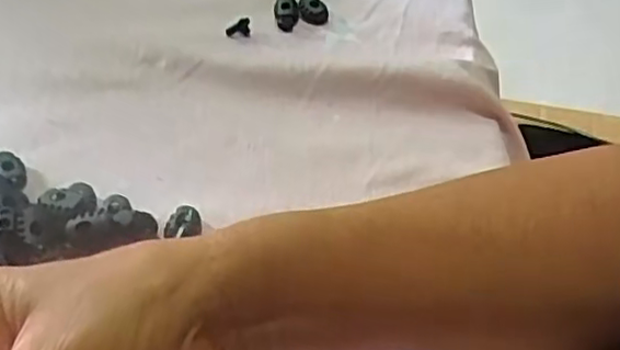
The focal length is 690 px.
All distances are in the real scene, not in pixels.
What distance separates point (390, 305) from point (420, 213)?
1.66 inches

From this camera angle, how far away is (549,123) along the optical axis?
72.2 centimetres

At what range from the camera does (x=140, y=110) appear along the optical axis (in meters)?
0.423

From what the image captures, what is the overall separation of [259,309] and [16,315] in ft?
0.270

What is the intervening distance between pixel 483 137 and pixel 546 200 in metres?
0.118

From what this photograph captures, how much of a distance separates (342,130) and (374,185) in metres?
0.043

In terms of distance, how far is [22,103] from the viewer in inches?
16.66

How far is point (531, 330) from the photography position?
290mm

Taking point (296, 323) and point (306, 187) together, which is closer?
point (296, 323)

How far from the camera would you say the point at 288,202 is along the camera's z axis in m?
0.379

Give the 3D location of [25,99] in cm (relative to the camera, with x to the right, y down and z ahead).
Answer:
(-17.2, -4.6, 42.5)

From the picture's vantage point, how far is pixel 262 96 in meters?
0.428

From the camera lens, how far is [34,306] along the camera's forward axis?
23.3 centimetres

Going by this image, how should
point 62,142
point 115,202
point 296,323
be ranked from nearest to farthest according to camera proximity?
point 296,323 → point 115,202 → point 62,142

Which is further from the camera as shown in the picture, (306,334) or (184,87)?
(184,87)

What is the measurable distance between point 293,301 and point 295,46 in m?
0.235

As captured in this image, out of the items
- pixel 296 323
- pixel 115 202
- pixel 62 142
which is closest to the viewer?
pixel 296 323

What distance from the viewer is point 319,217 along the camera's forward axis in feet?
0.905

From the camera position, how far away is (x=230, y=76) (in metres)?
0.438

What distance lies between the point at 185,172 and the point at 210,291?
0.157 metres

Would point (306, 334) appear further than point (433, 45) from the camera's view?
No

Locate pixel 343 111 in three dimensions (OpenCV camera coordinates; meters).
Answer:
(0.020, -0.038, 0.418)

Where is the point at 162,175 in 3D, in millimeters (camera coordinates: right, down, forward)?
(-83, 0, 393)
